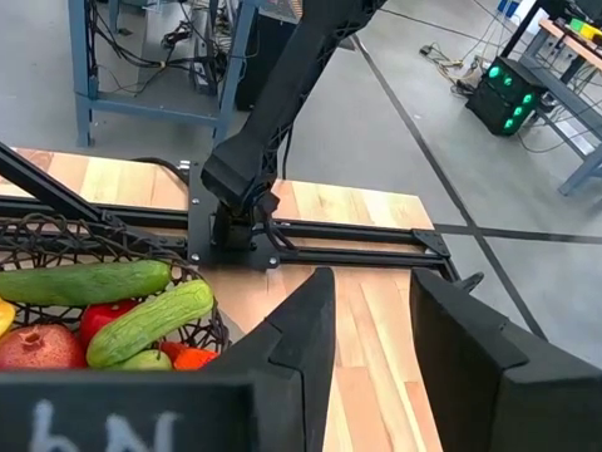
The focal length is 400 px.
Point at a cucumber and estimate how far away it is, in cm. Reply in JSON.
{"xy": [83, 284], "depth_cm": 38.7}
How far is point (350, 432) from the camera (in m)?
0.47
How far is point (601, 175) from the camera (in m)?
3.02
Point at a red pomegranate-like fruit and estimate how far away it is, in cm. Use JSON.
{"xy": [42, 345], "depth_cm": 33.1}
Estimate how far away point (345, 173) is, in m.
2.35
